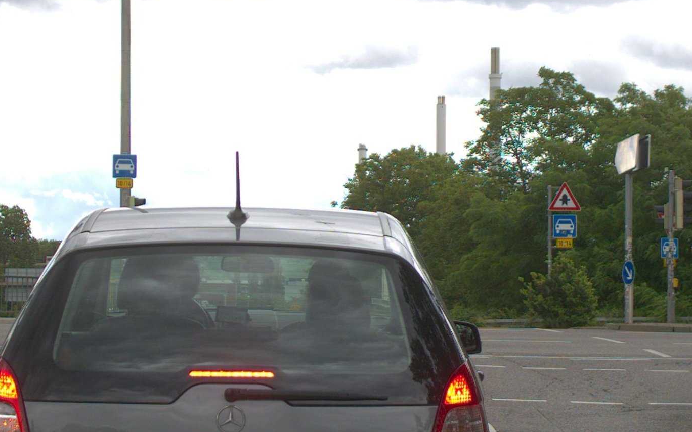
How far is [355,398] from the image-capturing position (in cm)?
522

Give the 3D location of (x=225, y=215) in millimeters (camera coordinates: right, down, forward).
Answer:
(-423, -2, 6099)

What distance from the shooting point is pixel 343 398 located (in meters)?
5.24

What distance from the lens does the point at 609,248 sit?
55360 mm

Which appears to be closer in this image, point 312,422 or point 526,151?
point 312,422

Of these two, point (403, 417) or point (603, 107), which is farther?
point (603, 107)

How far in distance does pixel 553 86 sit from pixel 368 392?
6947 cm

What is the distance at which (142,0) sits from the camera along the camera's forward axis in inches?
1830

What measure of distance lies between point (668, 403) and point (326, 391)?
1121 cm

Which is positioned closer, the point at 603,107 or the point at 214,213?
the point at 214,213

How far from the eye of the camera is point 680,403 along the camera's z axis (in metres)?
15.8

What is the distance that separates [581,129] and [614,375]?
180 ft

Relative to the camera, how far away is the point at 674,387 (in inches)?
698

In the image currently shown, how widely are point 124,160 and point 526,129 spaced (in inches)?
1414

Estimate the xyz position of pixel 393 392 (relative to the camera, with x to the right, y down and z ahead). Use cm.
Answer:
(15, 53, 524)

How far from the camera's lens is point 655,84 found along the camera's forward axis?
200 ft

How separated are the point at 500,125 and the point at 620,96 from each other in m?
5.25

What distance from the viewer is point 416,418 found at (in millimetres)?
5103

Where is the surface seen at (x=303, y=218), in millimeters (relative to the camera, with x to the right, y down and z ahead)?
(-137, 8, 5671)

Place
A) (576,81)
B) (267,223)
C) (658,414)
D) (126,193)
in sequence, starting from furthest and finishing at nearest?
(576,81) → (126,193) → (658,414) → (267,223)

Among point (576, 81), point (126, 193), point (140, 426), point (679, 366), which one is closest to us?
point (140, 426)

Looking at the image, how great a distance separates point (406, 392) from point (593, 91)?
70890 millimetres

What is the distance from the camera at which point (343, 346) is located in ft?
17.2
